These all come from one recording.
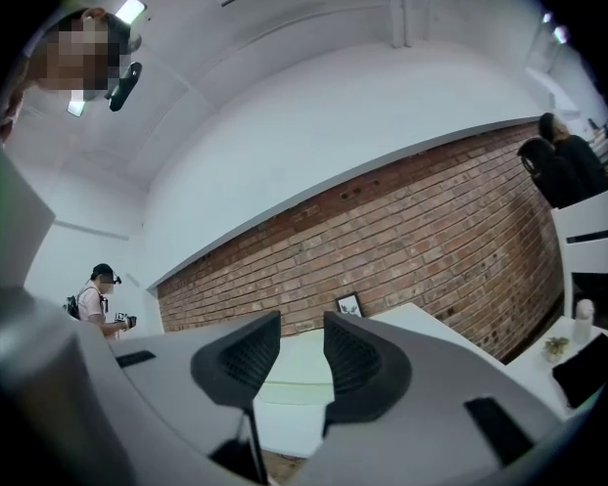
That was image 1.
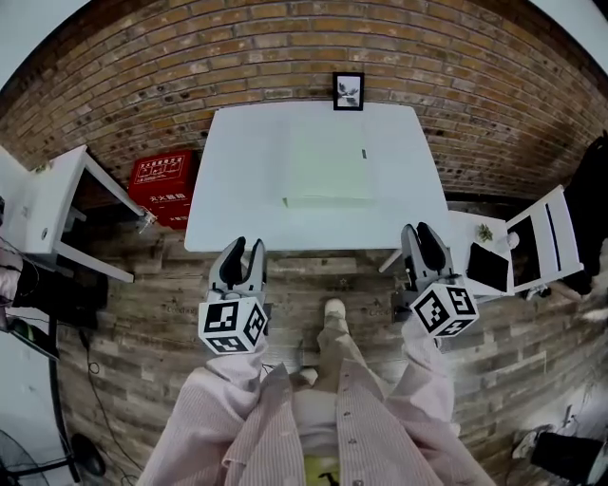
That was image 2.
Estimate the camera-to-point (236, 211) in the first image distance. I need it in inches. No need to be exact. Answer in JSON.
{"value_in": 33}
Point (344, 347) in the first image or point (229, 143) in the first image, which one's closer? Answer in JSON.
{"value": "point (344, 347) in the first image"}
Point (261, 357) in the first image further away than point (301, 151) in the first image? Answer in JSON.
{"value": false}
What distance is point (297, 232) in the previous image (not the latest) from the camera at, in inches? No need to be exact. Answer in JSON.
{"value_in": 33}
